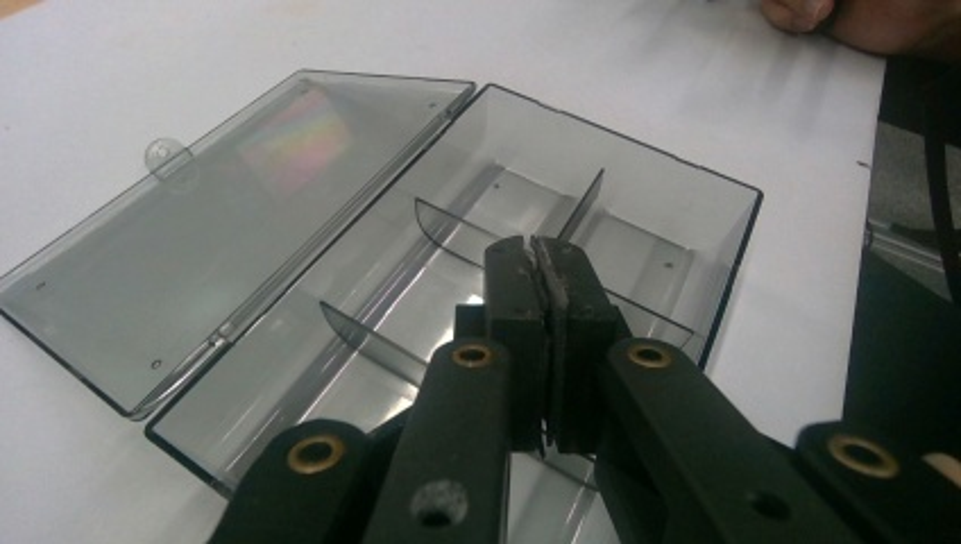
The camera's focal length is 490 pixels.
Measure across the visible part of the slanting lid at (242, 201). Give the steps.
True size ≈ 20.8 cm
Endpoints: (60, 359), (387, 78)
Size in the image = √((387 - 60)² + (359 - 78)²) = 431 px
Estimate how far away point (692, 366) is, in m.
0.073
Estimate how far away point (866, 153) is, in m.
0.273
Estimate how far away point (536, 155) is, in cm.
23.5
